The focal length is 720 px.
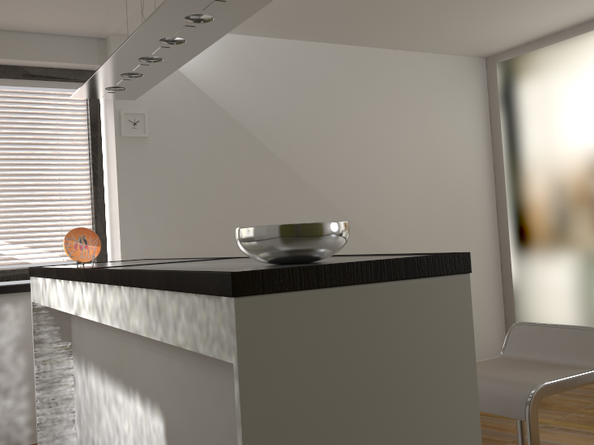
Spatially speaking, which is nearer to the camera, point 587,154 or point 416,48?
point 587,154

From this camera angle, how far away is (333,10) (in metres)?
4.91

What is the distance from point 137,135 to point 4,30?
1064 millimetres

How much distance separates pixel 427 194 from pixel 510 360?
3798 mm

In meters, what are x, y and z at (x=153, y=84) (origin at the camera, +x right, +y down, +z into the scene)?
(-0.69, -0.67, 3.49)

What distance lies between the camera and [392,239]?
19.5 feet

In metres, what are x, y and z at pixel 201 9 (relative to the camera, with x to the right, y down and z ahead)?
(-0.32, -0.72, 2.41)

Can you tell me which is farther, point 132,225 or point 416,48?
point 416,48

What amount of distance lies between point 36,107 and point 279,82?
1.76 meters

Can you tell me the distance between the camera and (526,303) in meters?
6.19

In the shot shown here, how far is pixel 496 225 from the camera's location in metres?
6.48

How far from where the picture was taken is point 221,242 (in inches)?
205

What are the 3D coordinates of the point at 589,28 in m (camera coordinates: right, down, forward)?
(2.29, -1.52, 5.49)

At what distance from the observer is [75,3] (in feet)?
14.0

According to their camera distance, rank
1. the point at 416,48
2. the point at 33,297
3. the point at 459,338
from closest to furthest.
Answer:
the point at 459,338
the point at 33,297
the point at 416,48

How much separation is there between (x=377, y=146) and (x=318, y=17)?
1.30 metres

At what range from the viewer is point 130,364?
10.1ft

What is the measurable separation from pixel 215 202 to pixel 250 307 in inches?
146

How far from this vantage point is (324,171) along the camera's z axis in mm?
5657

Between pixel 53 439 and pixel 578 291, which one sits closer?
pixel 53 439

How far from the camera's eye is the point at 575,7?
16.8 feet

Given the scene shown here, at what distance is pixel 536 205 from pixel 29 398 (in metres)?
4.18

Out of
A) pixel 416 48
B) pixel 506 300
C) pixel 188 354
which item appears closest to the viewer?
pixel 188 354
